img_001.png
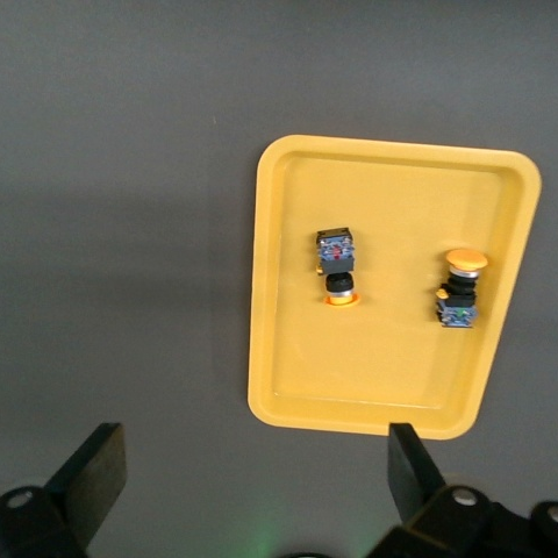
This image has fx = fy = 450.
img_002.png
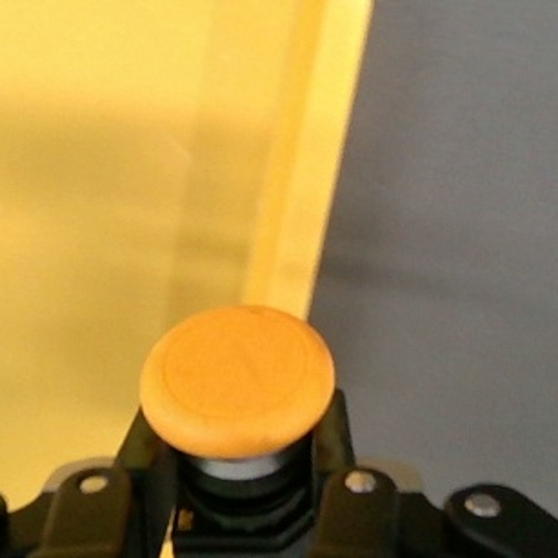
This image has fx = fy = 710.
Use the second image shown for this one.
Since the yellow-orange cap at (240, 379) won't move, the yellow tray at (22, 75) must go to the right in the image to meet it.
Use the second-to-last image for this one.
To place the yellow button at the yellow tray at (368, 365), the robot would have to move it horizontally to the left in the image.
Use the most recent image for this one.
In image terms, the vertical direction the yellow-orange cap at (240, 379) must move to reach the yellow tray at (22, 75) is up.
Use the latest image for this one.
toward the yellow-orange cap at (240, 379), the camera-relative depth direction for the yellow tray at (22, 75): closer
